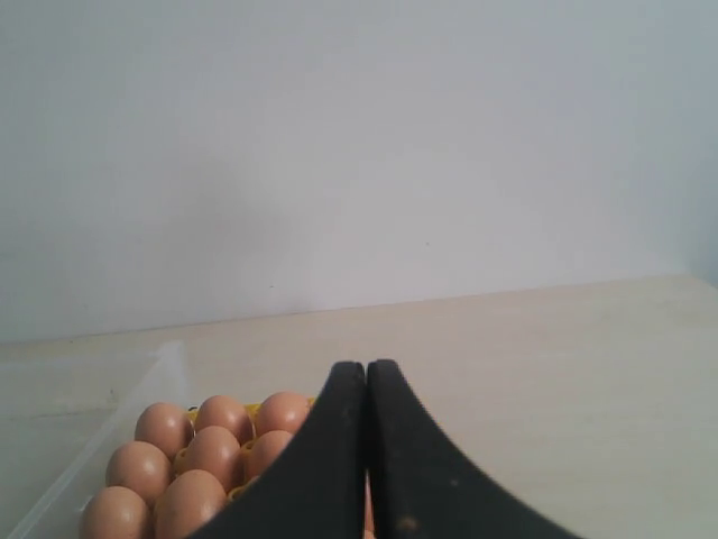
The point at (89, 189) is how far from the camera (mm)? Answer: 669 mm
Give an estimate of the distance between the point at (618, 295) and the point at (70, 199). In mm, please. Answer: 685 mm
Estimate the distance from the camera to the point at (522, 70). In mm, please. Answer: 621 mm
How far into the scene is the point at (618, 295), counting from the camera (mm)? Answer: 698 mm
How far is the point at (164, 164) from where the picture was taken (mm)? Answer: 659 mm
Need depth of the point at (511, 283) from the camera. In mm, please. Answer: 724 mm
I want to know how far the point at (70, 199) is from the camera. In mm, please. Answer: 674 mm
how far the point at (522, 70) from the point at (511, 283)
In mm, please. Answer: 266 mm
